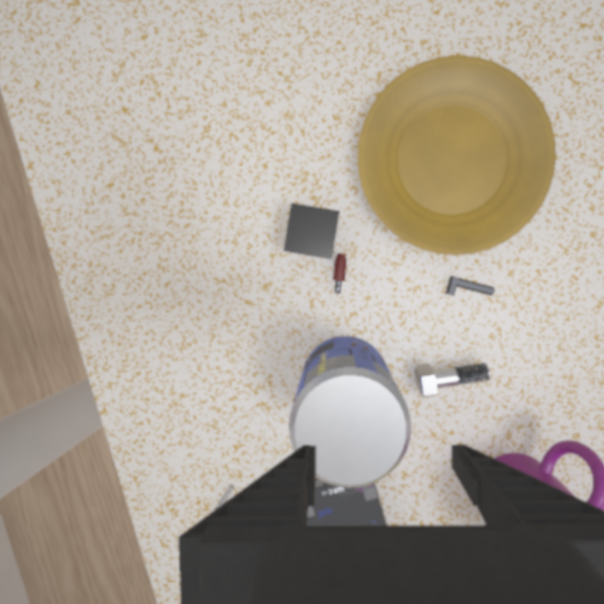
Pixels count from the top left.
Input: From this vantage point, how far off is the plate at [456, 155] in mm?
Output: 316
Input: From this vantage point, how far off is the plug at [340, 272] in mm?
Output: 328
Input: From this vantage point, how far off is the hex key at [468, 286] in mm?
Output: 323
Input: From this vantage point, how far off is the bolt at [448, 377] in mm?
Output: 320
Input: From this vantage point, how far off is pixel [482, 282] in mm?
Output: 329
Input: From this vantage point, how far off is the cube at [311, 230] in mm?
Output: 300
